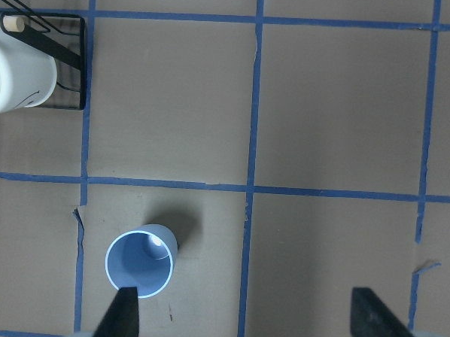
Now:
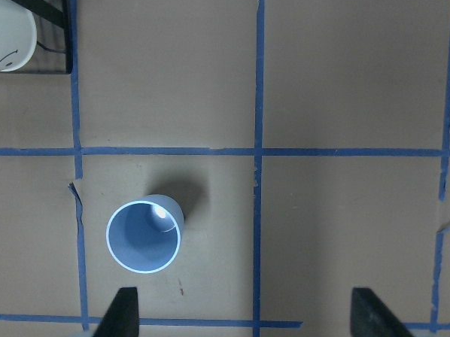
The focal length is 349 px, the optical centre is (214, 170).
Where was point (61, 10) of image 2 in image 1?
[79, 54]
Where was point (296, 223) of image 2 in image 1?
[282, 257]
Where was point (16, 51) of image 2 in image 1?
[38, 92]
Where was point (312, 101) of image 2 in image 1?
[300, 146]
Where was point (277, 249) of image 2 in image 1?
[263, 281]
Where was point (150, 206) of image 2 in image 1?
[147, 236]
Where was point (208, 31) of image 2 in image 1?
[209, 79]
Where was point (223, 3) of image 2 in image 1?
[224, 55]
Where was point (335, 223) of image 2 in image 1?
[319, 259]
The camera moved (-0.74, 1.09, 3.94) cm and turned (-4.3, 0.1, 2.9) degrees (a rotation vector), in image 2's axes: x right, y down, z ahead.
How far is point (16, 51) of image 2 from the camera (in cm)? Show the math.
Same point in image 1: (38, 92)
Lens distortion: small
Without the rotation = (38, 92) rotated by (4.3, -0.1, -2.9) degrees = (29, 73)
Disparity in y = 73 - 51 = 22 px
Pixels from centre = 73 - 170 = -97 px
Depth = (focal length * move down - pixels from centre * move ahead) / disparity = (349 * 1.09 - (-97) * 3.94) / 22 = (380.41 - (-382.18)) / 22 = 762.59 / 22 = 34.7 cm
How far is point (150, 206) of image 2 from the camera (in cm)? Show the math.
Same point in image 1: (147, 236)
Lens distortion: small
Without the rotation = (147, 236) rotated by (4.3, -0.1, -2.9) degrees = (150, 212)
Disparity in y = 212 - 206 = 6 px, too small to triangulate
Depth: about 45.7 cm
